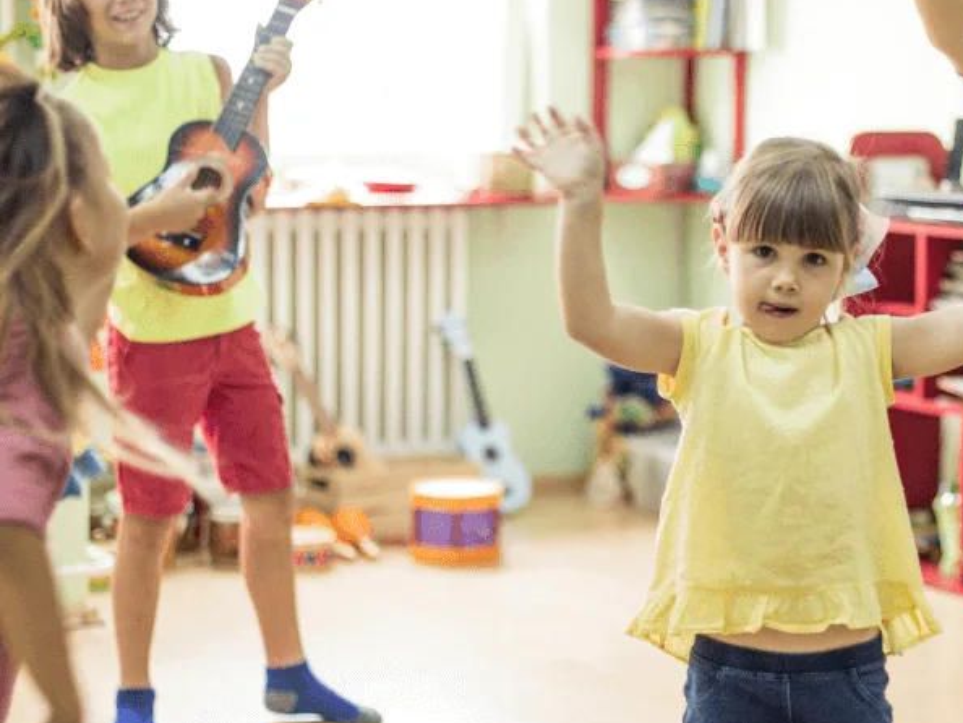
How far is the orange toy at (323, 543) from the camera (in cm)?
487.9
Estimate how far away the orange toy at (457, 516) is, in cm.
480.1
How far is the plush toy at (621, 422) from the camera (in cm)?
555.1
